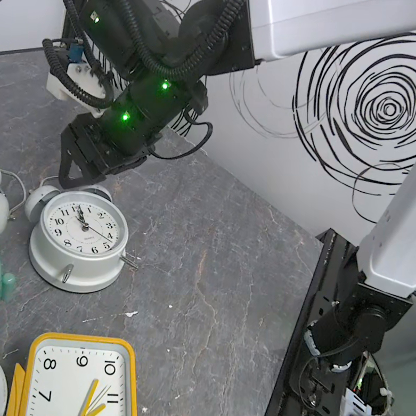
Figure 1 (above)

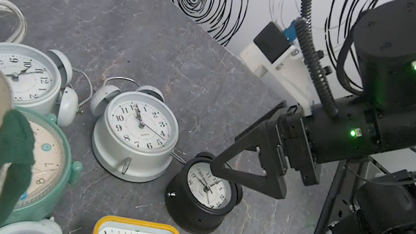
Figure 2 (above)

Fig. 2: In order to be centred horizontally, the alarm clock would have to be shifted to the right.
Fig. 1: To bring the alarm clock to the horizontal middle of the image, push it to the right.
